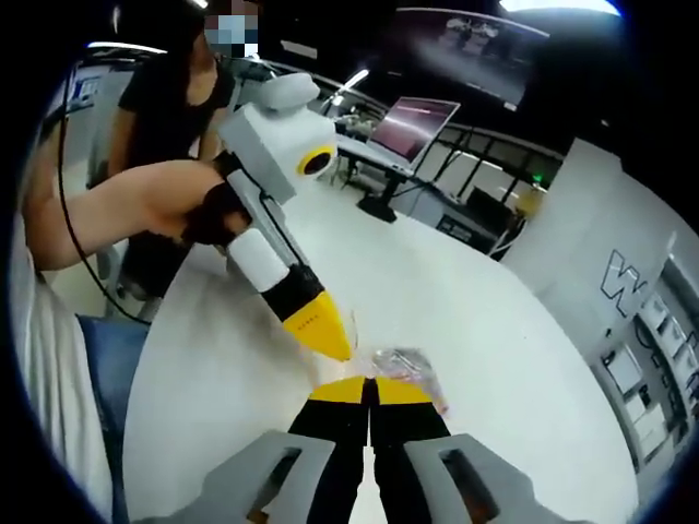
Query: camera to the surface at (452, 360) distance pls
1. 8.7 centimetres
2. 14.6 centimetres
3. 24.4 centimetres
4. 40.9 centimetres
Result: 3
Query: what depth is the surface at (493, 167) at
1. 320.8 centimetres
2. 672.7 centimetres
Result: 1
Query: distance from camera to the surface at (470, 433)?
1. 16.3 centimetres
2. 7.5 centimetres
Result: 1
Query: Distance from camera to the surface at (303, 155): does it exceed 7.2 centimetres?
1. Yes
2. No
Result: 1
